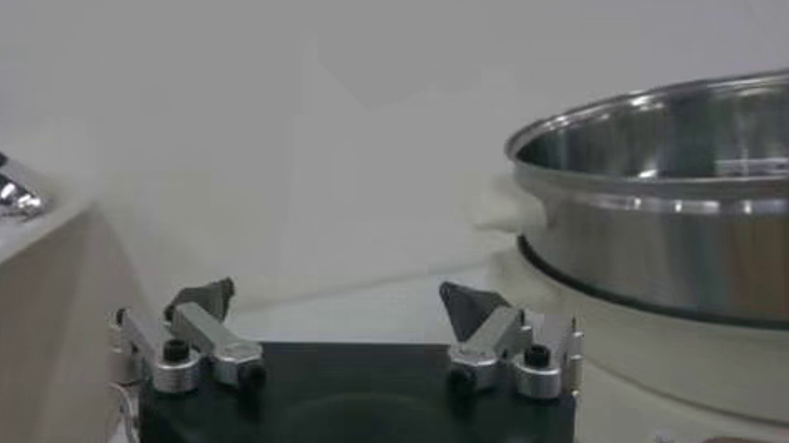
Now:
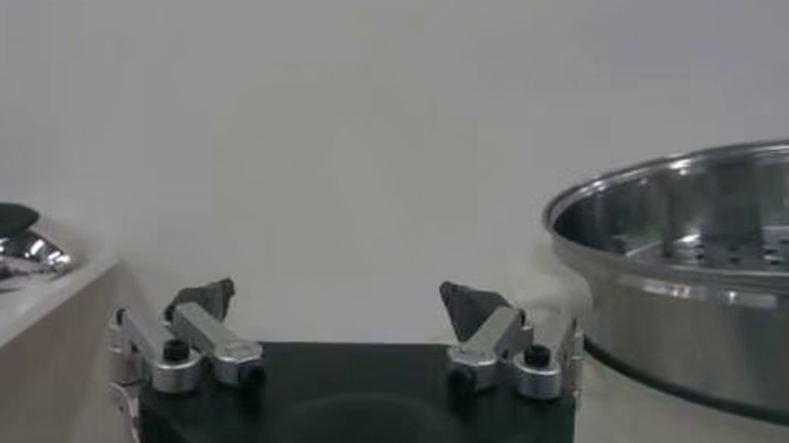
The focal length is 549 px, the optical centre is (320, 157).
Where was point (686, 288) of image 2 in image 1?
[637, 201]
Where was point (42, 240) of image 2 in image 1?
[12, 184]
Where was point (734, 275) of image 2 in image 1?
[682, 183]
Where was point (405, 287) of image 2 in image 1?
[376, 230]
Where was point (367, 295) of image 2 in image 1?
[339, 238]
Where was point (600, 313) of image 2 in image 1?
[555, 233]
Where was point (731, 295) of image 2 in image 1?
[678, 204]
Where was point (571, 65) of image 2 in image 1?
[543, 10]
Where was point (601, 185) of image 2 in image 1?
[565, 120]
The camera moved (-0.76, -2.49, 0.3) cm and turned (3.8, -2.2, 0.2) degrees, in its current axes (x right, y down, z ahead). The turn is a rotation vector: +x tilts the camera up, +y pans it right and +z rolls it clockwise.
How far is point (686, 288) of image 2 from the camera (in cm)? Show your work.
Match in image 1: (637, 201)
Lens distortion: small
Corrected for the turn = (637, 201) rotated by (-3.8, 2.2, -0.2) degrees = (669, 238)
Shift in y = 238 - 288 = -50 px
Pixels from centre = 238 - 157 = 81 px
Depth = (focal length · move down - pixels from centre · move ahead) / shift = (549 · (-2.49) - 81 · 0.3) / (-50) = (-1367.01 - 24.3) / (-50) = -1391.31 / (-50) = 27.8 cm
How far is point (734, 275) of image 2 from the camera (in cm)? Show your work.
Match in image 1: (682, 183)
Lens distortion: small
Corrected for the turn = (682, 183) rotated by (-3.8, 2.2, -0.2) degrees = (715, 220)
Shift in y = 220 - 275 = -55 px
Pixels from centre = 220 - 157 = 63 px
Depth = (focal length · move down - pixels from centre · move ahead) / shift = (549 · (-2.49) - 63 · 0.3) / (-55) = (-1367.01 - 18.9) / (-55) = -1385.91 / (-55) = 25.2 cm
